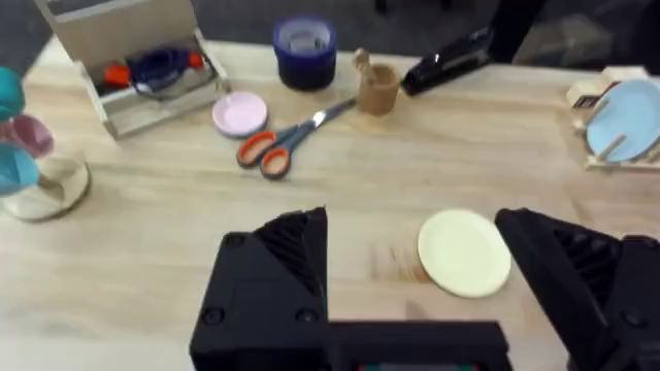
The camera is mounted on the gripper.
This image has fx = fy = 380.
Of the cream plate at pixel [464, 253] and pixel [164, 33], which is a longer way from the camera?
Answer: Of the pair the cream plate at pixel [464, 253] and pixel [164, 33], the one farther out is pixel [164, 33].
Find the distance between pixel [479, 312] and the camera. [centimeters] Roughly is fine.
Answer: Pixel [479, 312] appears at a camera distance of 44 centimeters.
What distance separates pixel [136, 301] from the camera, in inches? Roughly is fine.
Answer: Seen from the camera, pixel [136, 301] lies at a depth of 17 inches.
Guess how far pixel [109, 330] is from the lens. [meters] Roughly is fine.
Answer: The camera sees pixel [109, 330] at a depth of 0.41 meters.
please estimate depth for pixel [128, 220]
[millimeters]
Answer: From where the picture was taken, pixel [128, 220] is about 479 millimeters away.
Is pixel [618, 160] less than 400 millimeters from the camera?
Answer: no
